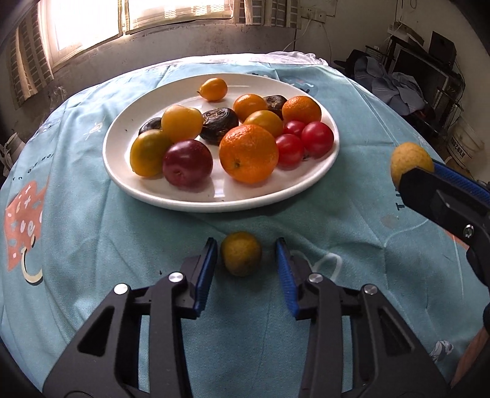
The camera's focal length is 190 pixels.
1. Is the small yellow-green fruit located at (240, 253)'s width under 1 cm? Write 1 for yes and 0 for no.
0
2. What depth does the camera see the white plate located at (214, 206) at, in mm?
Around 108 mm.
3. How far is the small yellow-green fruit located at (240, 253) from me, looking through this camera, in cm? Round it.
I'd say 11 cm.
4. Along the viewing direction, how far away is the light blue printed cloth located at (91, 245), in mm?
The camera is 115 mm from the light blue printed cloth located at (91, 245).
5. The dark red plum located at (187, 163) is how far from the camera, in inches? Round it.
Its depth is about 5 in.
